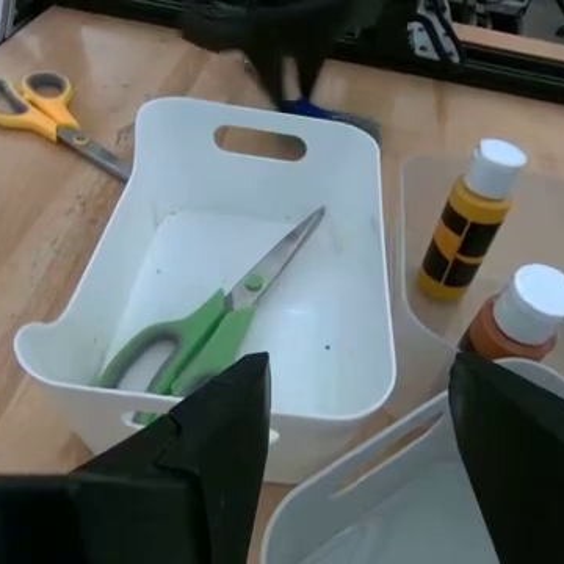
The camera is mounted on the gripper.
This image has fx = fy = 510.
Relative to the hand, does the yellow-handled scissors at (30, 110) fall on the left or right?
left

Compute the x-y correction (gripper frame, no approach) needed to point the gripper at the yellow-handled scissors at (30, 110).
22.5 cm left, 4.6 cm up

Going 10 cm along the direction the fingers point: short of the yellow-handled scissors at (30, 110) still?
yep

